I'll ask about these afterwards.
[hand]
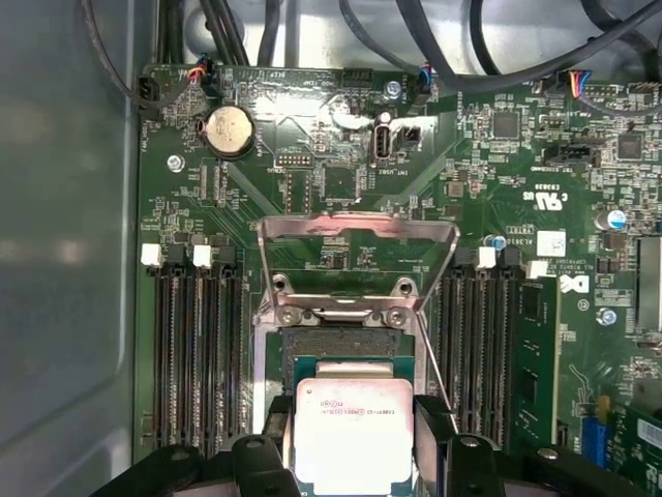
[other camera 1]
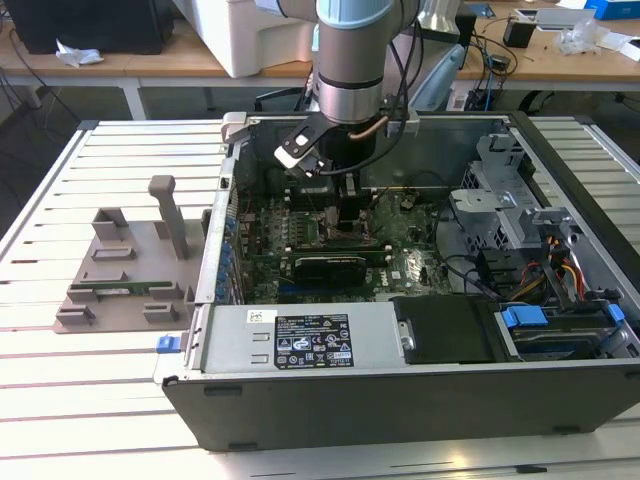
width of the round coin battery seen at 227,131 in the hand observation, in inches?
0.9
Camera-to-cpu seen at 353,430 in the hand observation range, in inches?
5.7
